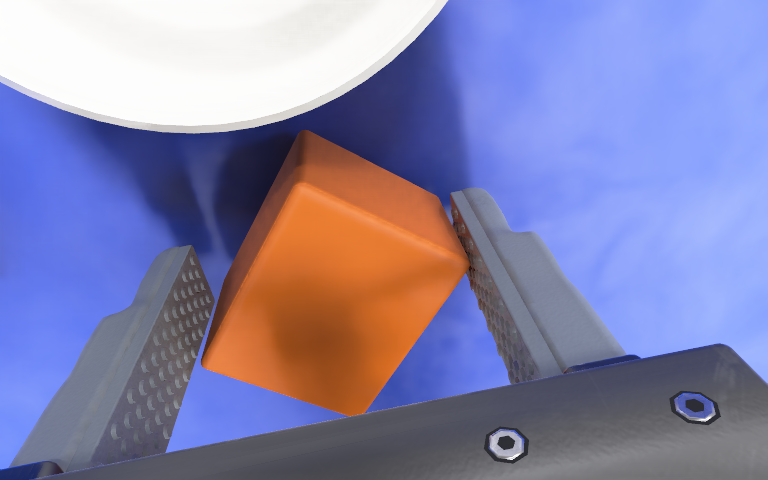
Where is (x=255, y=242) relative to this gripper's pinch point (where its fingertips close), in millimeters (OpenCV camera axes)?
(-15, -2, -25)

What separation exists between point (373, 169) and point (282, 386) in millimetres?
61

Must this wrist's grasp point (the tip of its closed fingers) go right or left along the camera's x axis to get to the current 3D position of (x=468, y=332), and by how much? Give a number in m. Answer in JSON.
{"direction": "right", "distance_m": 0.046}

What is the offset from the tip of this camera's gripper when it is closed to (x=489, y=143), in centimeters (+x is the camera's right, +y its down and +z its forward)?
(4.7, -3.1, 0.5)

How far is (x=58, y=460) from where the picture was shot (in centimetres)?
8.4

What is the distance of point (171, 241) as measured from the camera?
16.3 centimetres

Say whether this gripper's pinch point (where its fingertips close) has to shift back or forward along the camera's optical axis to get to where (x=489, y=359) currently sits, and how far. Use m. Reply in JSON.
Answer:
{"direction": "forward", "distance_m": 0.045}

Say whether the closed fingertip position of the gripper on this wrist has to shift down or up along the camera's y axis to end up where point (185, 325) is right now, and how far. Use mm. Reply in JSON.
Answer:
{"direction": "down", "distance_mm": 19}

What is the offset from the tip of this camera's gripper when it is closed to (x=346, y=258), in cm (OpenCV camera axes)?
(0.7, 0.2, -3.4)

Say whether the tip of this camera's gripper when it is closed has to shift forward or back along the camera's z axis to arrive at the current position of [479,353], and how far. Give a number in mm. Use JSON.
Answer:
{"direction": "forward", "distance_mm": 44}

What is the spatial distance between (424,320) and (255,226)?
0.170 ft

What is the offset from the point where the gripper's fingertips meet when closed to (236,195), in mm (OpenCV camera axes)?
(-28, -16, 6)

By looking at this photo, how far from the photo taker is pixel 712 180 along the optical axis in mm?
169

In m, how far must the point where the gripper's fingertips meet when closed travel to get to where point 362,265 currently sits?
0.035

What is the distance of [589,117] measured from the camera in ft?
0.511

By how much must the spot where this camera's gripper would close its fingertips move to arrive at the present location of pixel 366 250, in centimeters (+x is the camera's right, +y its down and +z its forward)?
(1.2, 0.0, -3.4)

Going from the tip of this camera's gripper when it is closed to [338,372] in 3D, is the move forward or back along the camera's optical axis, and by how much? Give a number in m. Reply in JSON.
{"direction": "back", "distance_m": 0.019}

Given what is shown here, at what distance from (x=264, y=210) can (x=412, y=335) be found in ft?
0.164

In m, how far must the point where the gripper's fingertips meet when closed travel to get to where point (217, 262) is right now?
0.040

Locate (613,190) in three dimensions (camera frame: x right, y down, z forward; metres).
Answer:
(0.072, -0.016, 0.168)
